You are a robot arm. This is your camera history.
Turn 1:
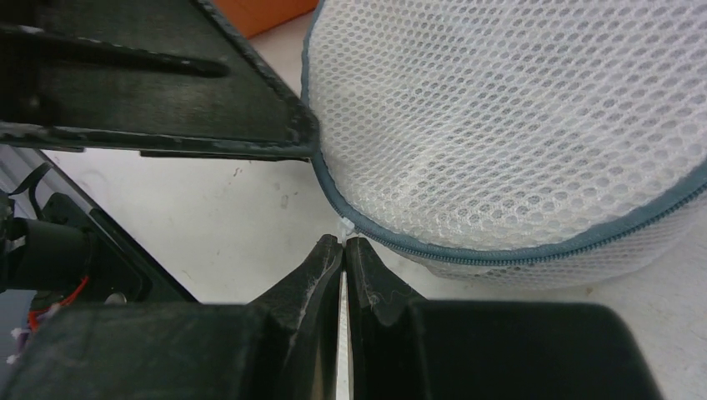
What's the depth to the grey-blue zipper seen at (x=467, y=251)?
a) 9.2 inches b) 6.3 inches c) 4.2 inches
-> c)
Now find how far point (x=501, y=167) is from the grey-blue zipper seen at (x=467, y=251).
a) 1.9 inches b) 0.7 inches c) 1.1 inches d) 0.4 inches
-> c)
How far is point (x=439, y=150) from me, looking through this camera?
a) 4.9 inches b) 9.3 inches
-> a)
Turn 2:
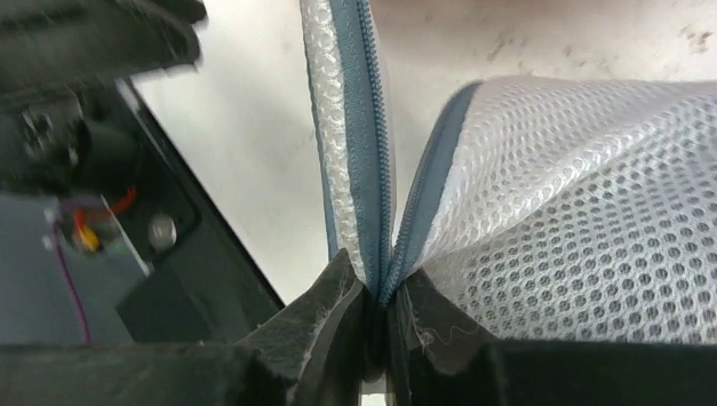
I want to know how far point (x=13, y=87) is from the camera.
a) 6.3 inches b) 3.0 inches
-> a)
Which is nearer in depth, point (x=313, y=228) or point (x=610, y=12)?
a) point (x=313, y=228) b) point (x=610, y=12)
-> b)
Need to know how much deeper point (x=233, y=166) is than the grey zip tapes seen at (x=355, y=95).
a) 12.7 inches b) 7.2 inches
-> a)
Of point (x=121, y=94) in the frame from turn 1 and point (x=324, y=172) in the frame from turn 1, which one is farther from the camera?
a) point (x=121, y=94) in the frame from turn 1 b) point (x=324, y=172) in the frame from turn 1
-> b)
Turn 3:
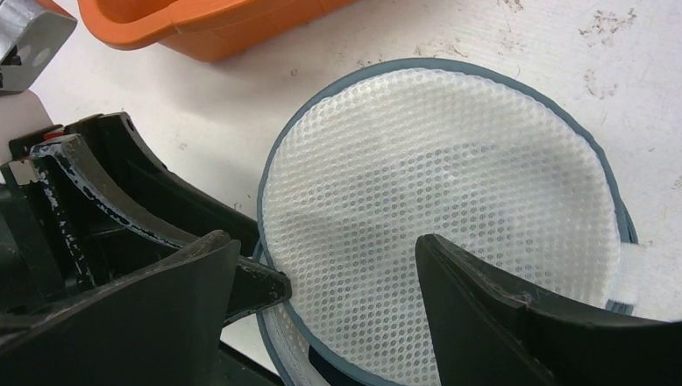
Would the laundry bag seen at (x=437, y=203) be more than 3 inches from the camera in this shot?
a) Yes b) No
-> a)
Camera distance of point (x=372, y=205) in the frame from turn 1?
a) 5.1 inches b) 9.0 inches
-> a)
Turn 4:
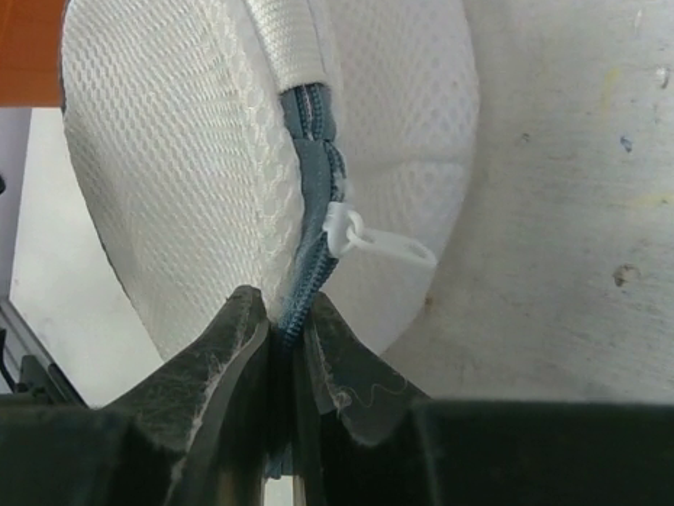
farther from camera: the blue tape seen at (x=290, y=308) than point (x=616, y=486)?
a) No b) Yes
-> b)
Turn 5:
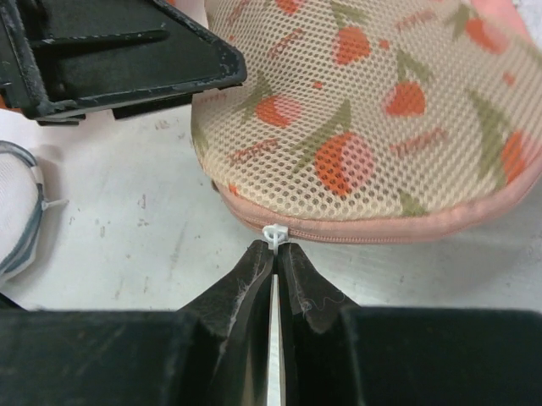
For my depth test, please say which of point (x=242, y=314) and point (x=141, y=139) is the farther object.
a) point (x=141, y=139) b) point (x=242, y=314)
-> a)
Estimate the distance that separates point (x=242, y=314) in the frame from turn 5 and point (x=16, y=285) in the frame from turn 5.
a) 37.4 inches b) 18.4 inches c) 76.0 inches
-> b)
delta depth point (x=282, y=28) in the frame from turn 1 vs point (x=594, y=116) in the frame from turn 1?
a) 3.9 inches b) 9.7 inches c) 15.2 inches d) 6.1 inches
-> b)
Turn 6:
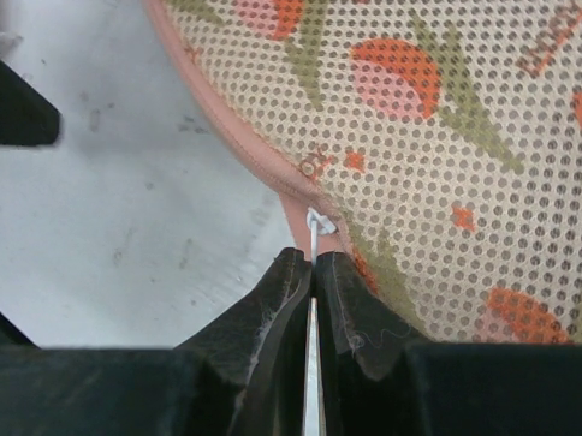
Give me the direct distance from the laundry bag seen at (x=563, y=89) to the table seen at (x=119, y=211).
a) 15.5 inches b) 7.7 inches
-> b)
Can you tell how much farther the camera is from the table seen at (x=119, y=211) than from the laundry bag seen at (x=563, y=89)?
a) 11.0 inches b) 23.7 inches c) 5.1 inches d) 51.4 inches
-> c)
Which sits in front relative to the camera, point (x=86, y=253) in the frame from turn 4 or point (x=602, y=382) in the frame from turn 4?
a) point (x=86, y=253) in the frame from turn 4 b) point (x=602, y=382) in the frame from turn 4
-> b)
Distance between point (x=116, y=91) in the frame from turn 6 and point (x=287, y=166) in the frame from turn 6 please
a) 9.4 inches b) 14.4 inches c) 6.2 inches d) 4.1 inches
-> c)
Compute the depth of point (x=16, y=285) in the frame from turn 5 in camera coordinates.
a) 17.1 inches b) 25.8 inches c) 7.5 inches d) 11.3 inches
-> a)
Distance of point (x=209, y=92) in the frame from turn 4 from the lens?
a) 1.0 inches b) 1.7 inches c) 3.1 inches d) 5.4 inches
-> d)
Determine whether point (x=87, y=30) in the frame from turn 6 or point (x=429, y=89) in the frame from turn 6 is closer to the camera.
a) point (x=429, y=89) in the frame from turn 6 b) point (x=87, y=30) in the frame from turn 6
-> a)
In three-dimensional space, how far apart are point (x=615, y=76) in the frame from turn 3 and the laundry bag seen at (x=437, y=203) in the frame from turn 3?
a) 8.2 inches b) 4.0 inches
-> a)
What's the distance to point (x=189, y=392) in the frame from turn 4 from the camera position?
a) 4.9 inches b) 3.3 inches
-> b)
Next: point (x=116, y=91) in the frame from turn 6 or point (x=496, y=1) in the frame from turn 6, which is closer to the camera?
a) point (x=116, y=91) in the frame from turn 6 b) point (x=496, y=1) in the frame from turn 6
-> b)
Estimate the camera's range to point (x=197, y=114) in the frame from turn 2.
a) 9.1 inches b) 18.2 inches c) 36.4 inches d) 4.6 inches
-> b)
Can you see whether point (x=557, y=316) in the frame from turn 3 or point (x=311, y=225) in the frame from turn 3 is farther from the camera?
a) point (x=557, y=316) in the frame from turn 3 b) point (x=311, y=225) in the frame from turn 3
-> b)
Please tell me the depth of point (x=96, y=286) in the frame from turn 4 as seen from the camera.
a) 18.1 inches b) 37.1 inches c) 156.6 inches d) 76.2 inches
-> a)
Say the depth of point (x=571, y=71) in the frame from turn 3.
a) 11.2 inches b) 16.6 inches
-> a)
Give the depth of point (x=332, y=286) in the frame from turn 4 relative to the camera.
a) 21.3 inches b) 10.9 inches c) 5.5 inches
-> c)
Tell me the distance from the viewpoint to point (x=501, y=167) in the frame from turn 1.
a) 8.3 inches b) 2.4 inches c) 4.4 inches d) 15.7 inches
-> c)
